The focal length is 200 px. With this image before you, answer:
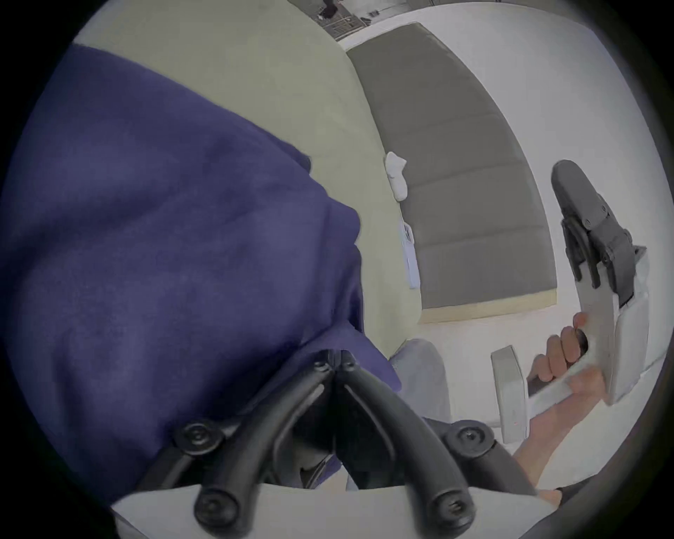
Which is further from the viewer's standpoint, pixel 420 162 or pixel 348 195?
pixel 420 162

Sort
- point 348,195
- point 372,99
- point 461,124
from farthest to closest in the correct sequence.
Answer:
point 372,99 > point 461,124 > point 348,195

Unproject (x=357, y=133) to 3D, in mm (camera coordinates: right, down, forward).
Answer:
(43, -287, 354)

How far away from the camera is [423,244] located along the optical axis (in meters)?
0.463

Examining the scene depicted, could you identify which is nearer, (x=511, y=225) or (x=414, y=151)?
(x=511, y=225)

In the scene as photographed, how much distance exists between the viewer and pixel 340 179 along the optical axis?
26.9 centimetres

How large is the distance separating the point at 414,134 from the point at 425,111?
0.091m

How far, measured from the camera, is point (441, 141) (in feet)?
1.324

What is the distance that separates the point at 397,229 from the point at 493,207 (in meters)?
0.245

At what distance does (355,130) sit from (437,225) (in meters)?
0.289

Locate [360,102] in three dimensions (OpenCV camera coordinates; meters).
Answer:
(0.065, -0.465, 0.425)

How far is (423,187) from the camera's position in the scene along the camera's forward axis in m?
0.447

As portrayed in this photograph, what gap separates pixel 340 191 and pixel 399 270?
208mm

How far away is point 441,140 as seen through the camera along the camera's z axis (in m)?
0.403

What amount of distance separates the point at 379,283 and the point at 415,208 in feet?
0.870

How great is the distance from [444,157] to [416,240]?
0.760ft

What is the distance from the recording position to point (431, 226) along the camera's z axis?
447mm

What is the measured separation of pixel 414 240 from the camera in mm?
474

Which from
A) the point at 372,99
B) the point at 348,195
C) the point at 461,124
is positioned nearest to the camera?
the point at 348,195

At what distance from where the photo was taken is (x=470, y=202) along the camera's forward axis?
1.270 ft

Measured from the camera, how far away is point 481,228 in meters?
0.379

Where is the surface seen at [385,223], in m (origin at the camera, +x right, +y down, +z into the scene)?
(0.095, -0.093, 0.378)
